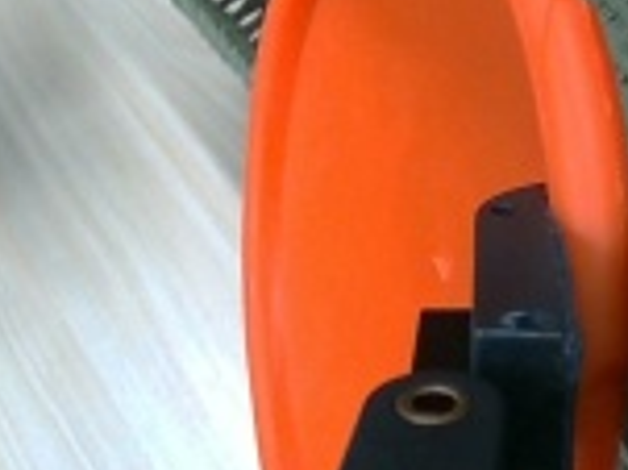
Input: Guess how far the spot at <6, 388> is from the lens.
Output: The depth is 45.7 cm.
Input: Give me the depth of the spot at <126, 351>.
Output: About 43.3 cm.
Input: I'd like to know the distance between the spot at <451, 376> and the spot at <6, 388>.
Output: I get 41.7 cm.
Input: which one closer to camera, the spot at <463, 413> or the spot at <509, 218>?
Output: The spot at <463, 413>, it seems.
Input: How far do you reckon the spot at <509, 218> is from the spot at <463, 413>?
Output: I get 2.9 cm.
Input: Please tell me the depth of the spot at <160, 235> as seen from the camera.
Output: Depth: 44.6 cm.
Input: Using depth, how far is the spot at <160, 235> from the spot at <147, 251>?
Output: I get 0.9 cm.
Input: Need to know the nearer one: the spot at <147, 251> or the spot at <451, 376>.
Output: Going with the spot at <451, 376>.
